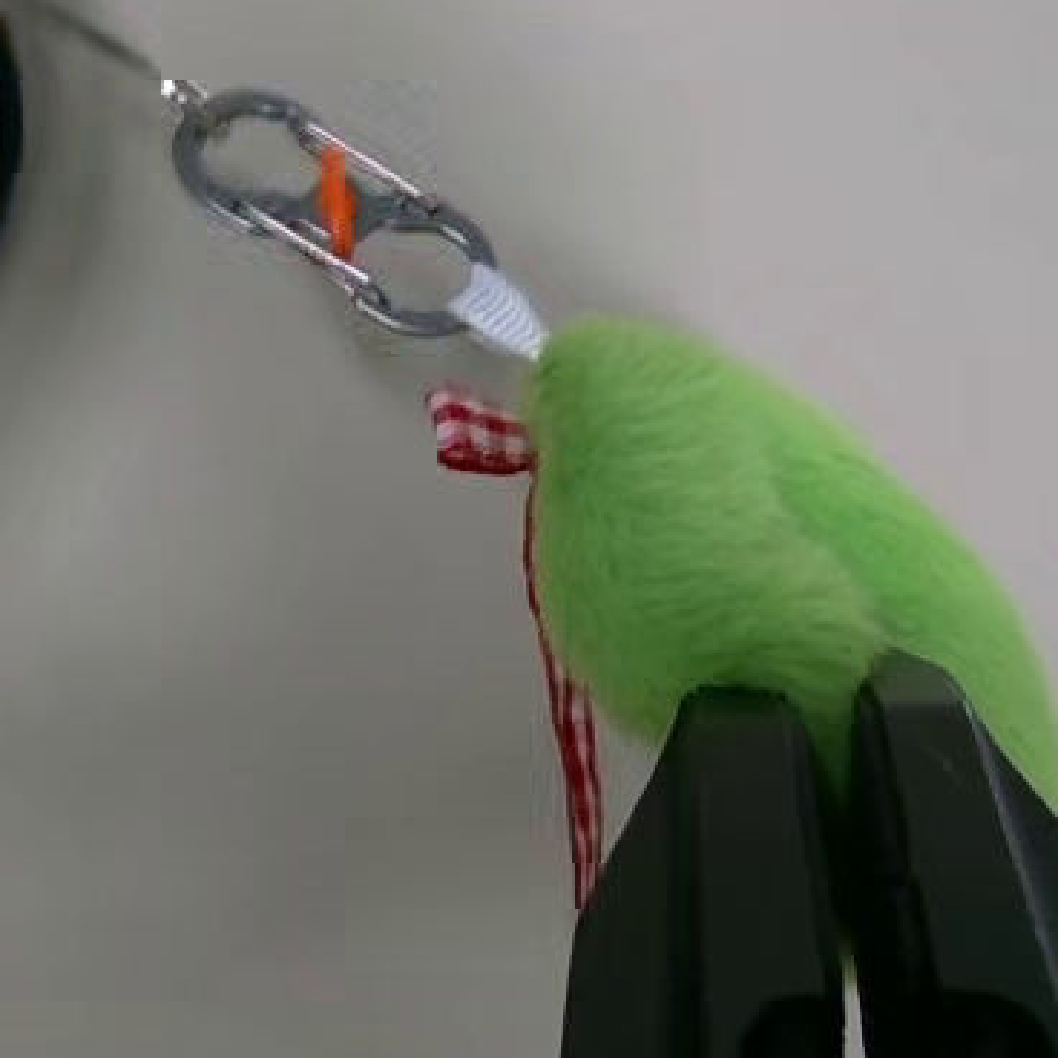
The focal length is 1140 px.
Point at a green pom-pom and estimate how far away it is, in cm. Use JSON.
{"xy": [728, 541], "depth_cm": 9.5}
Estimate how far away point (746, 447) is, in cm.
10.2
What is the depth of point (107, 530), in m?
0.128
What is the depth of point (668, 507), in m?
0.097
